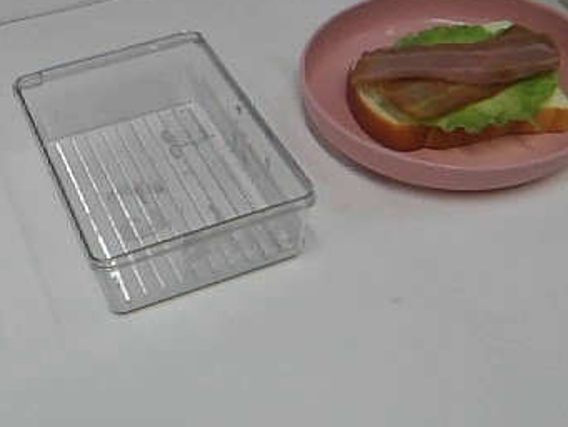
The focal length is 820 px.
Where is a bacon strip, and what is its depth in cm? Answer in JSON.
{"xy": [512, 57], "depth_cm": 54.8}
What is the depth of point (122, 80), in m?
0.569
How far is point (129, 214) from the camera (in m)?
0.524
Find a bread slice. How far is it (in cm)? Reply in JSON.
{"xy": [378, 117], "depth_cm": 54.3}
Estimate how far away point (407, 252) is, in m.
0.492
